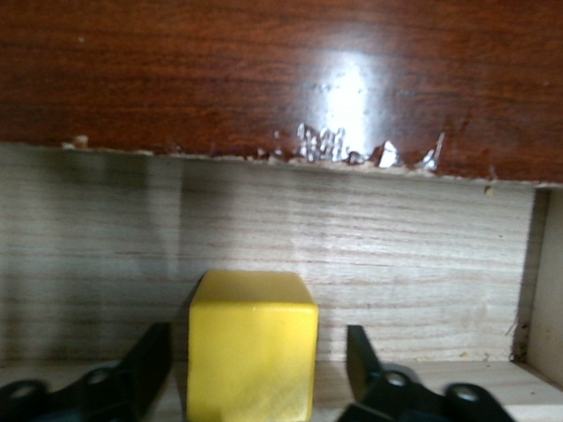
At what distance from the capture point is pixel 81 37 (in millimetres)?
81

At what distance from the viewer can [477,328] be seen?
0.195 metres

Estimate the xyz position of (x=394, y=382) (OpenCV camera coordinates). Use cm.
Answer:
(3.5, 5.3, 10.5)

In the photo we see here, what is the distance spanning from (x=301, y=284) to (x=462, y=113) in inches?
3.98

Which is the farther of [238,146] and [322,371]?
[322,371]

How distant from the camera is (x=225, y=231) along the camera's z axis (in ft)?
0.576

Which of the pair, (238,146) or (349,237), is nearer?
(238,146)

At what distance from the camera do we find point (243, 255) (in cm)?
17.7

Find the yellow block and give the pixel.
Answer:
[253,358]

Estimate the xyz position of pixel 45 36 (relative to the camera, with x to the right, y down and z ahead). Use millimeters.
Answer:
(-55, -41, 80)

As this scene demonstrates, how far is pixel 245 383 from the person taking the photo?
0.435ft

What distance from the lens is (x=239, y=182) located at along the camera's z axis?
0.572 feet

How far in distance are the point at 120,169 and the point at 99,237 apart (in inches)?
1.37

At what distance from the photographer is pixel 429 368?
0.617 feet

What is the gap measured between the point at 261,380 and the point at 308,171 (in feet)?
0.327

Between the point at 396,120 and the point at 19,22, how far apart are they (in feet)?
0.309

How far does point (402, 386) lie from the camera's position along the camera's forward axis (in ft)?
0.338

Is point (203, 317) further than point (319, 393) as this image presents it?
No
